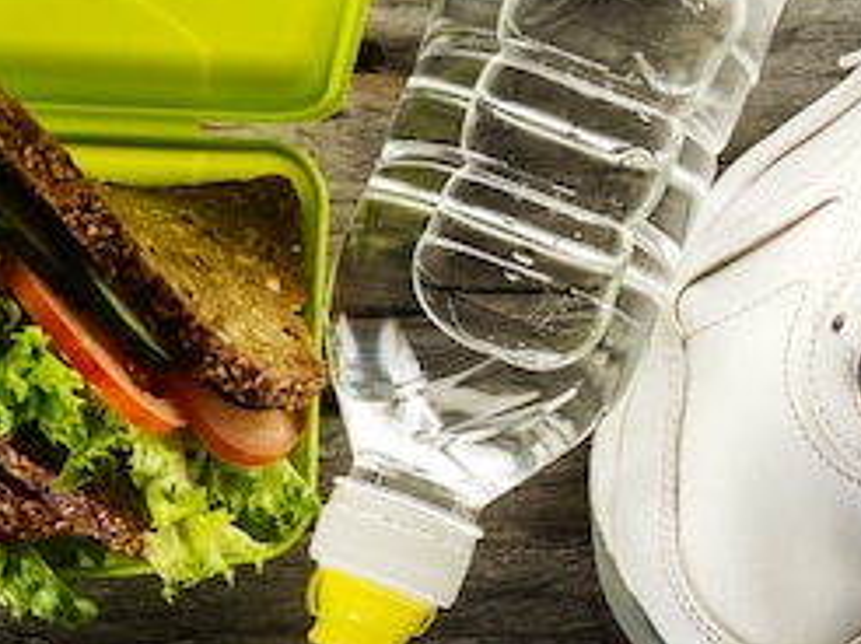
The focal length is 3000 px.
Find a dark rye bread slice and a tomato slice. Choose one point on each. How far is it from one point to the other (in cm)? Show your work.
Dark rye bread slice: pixel (152, 243), depth ≈ 68.9 cm
Tomato slice: pixel (96, 355), depth ≈ 66.8 cm
Offset in the image plane ≈ 3.0 cm
Depth offset = 68.9 − 66.8 = 2.1 cm
Total distance = √(offset in the image plane² + depth offset²) = √(3.0² + 2.1²) = 3.7 cm
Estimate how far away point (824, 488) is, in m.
0.742
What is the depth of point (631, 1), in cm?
76.7
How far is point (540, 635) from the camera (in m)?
0.802
